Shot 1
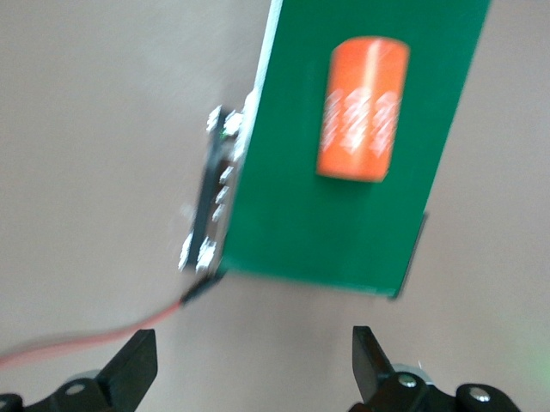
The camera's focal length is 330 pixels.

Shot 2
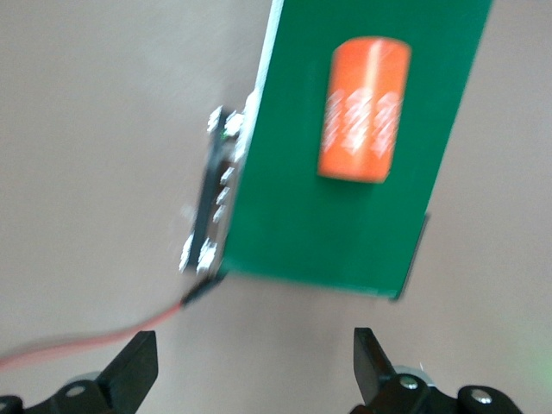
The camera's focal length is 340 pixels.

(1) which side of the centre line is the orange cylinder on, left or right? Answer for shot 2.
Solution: right
